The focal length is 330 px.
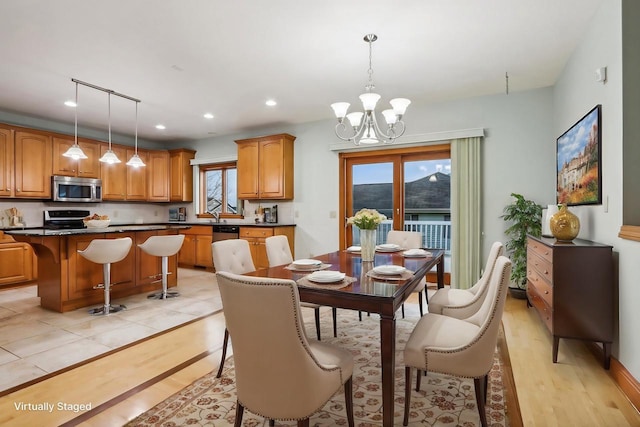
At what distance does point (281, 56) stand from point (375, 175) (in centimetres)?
256

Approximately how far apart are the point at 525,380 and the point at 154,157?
6.98 meters

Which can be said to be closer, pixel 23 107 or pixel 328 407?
pixel 328 407

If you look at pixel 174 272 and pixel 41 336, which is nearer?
pixel 41 336

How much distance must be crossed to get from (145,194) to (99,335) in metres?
4.36

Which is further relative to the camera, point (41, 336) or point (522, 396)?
point (41, 336)

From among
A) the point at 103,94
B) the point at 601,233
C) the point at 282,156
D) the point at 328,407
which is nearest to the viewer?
the point at 328,407

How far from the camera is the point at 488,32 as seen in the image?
283cm

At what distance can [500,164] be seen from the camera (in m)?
4.31

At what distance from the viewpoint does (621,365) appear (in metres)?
2.17

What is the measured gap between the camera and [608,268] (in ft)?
7.60

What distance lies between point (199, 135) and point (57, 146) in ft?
7.42

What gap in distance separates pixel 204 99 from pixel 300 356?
4.13m

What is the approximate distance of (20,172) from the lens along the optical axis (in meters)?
4.95

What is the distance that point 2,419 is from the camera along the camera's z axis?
1780mm

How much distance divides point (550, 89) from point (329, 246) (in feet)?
11.9

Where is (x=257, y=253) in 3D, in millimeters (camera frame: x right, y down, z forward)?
(-1029, 659, 5484)

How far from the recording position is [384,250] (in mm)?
3119

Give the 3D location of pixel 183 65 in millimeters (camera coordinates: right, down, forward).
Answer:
(-1413, -1533, 3449)

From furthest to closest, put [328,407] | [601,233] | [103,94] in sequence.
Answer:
[103,94] → [601,233] → [328,407]

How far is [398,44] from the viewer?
301 cm

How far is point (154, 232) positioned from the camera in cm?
442

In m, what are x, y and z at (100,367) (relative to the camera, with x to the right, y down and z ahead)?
(-1.57, 1.10, 2.38)
